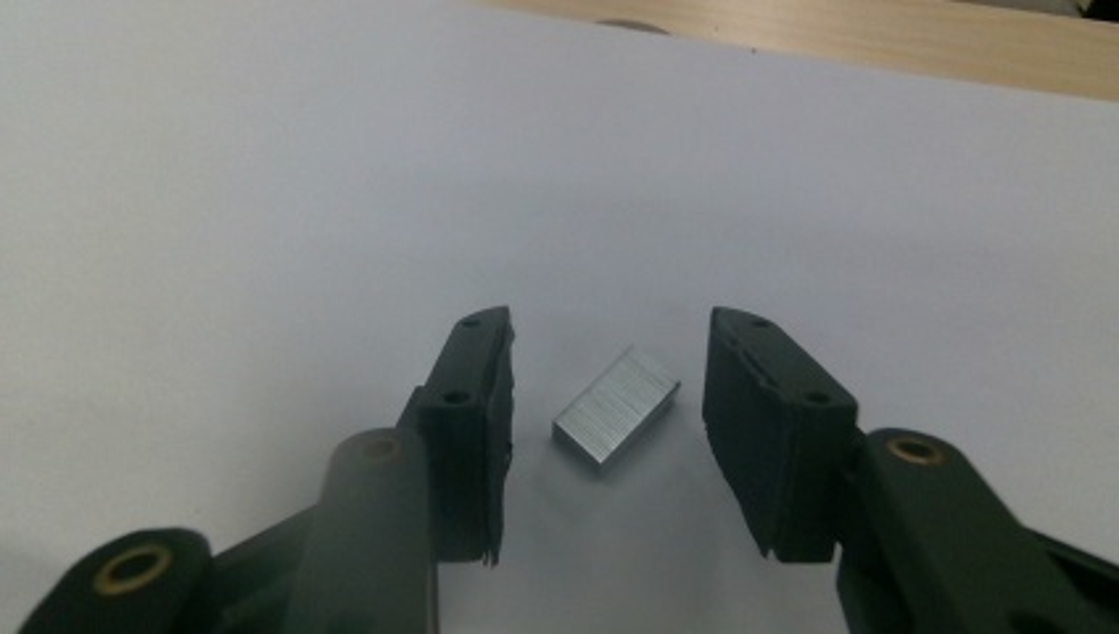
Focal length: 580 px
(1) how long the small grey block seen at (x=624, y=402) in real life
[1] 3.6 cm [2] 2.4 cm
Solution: [2] 2.4 cm
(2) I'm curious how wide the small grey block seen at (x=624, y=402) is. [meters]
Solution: 0.013 m
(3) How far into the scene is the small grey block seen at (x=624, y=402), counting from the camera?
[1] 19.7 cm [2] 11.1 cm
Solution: [2] 11.1 cm
